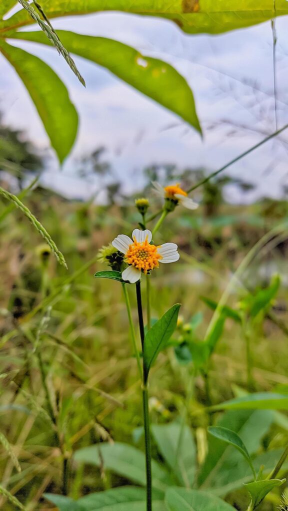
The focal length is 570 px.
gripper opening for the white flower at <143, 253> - 2.5 cm.
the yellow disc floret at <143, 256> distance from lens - 21.3 cm.
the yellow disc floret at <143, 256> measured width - 1.1 cm.
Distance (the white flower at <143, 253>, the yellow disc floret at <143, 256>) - 0.1 cm.
